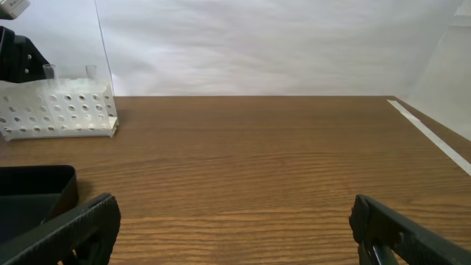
right shift needed to reach the rack located at <59, 110>? Reply YES or NO.
Answer:
NO
Report the depth value at the rack located at <59, 110>.
Answer:
0.405 m
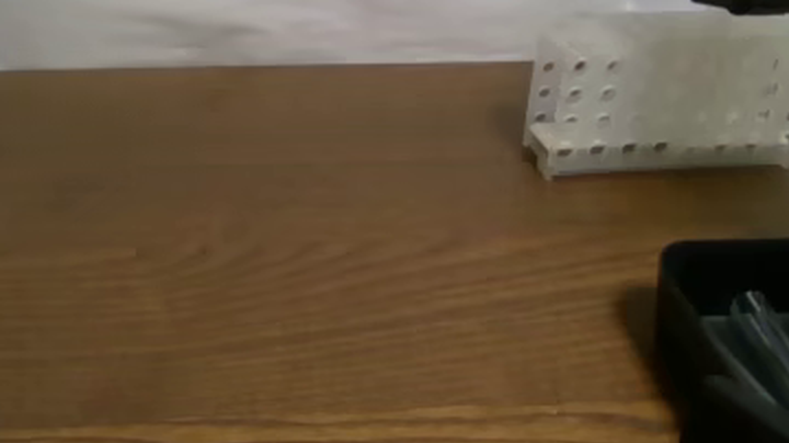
right shift needed to reach the rack located at <676, 97>? Reply YES or NO.
Answer:
YES
Report the depth value at the rack located at <676, 97>.
Answer:
0.448 m
